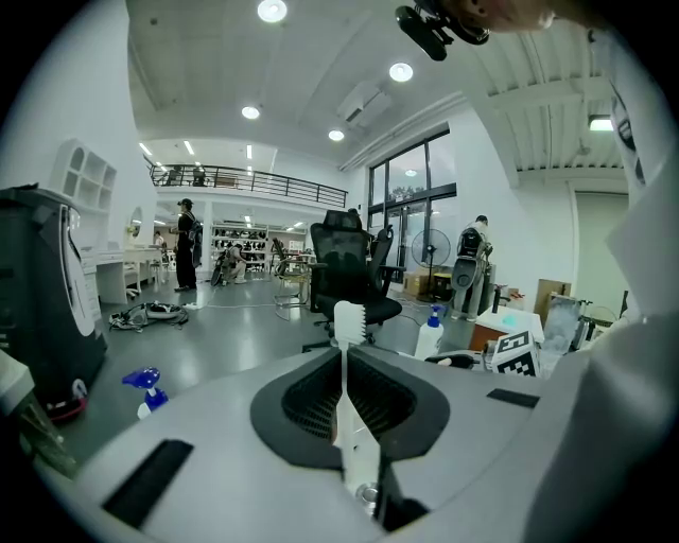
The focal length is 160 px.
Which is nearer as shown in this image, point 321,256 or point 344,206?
point 321,256

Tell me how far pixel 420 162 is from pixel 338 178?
3.634m

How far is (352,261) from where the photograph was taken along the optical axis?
4.334 ft

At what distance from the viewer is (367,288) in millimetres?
1358

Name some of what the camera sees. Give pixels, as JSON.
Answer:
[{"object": "white toothbrush", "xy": [348, 317]}]

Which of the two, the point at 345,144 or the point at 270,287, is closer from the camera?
the point at 270,287

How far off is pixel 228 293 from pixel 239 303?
0.677 m

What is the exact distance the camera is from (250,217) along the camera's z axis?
5.672m

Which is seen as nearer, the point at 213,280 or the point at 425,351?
the point at 425,351

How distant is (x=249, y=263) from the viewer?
17.545 feet

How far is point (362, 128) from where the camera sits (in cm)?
468.8

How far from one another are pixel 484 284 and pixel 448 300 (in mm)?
1016

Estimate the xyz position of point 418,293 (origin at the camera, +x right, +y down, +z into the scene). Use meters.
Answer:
(1.720, 0.495, 3.305)

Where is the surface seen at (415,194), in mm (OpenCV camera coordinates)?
(2242, -2287, 4275)

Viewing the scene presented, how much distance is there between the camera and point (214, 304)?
1.849m

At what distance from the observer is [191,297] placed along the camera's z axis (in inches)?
76.37

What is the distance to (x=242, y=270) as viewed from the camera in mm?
3328

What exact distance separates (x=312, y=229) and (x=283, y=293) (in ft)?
6.292
